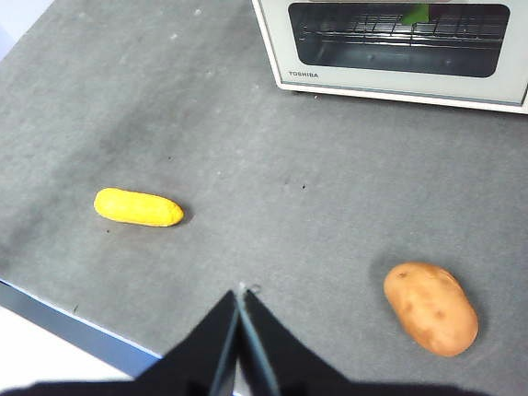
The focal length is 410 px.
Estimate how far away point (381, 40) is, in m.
0.520
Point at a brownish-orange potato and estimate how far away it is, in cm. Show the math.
Location: (430, 304)
Edges: (402, 324), (462, 290)
Apparent size = √((462 − 402)² + (324 − 290)²) = 69 px
Physical size ≈ 5.9 cm
Distance = focal length × physical size / apparent size = 410 × 5.9 / 69 = 35.1 cm
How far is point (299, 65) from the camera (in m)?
0.540
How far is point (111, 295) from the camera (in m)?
0.530
